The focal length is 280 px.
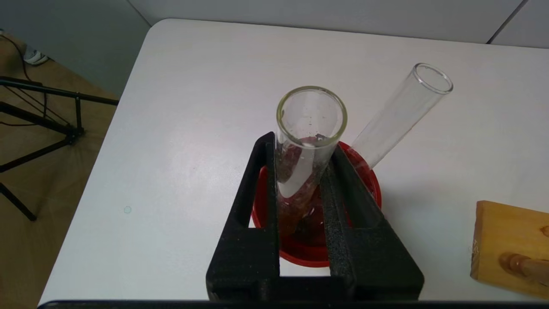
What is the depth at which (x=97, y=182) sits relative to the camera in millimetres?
319

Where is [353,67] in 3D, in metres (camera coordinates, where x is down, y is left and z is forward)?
(-0.091, -0.088, 0.295)

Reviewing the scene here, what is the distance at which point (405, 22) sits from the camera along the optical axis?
0.899 ft

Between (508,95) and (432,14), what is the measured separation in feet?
0.34

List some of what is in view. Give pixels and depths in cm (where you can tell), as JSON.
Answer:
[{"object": "cup", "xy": [309, 253], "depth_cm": 16.6}, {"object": "empty clear test tube", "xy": [300, 128]}]

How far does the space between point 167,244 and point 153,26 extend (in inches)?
11.12

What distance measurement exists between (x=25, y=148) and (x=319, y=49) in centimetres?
165.8

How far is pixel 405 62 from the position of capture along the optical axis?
0.29 m

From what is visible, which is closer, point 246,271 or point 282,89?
point 246,271

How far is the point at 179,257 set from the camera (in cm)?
27.6

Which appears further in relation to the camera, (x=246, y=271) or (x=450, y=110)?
(x=450, y=110)

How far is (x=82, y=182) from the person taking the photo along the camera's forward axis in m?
1.24

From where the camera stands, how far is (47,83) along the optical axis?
1.50m

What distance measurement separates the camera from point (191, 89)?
32.9 centimetres

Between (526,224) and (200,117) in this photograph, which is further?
(200,117)

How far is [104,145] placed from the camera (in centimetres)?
33.2

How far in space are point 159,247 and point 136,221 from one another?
40 millimetres

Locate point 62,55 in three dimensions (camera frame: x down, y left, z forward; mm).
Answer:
(-220, 474, 621)
